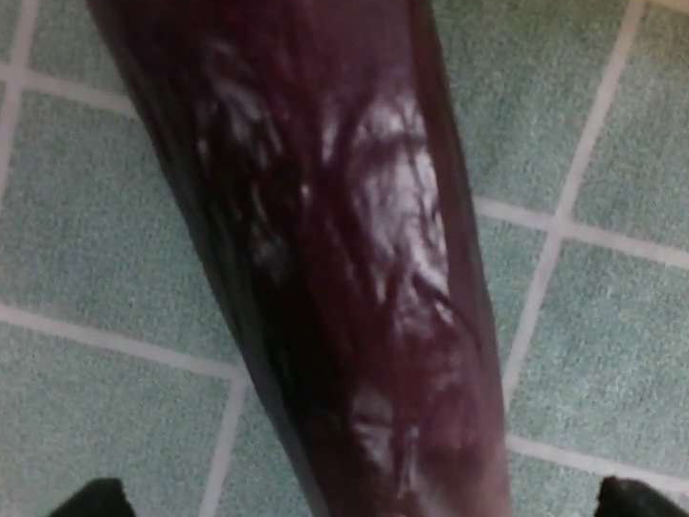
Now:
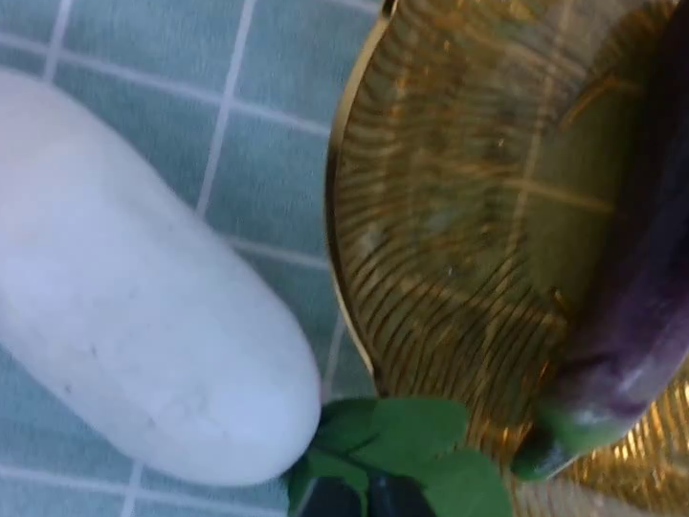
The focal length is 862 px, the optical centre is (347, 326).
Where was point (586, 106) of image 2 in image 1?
out of view
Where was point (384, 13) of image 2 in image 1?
out of view
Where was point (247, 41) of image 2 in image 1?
out of view
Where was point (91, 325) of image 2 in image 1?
out of view
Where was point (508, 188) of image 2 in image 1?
out of view
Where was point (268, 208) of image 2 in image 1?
out of view
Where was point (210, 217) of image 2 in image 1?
out of view
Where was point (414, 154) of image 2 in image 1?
out of view
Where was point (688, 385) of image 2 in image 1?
out of view
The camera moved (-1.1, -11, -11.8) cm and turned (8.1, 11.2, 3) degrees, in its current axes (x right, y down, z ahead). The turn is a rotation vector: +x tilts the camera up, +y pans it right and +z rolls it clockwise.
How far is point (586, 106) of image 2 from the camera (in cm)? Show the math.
Match in image 1: out of view, so can't triangulate
Estimated depth ≈ 27.5 cm
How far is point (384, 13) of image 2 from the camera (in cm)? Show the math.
Match in image 1: out of view, so can't triangulate
Estimated depth ≈ 22.0 cm
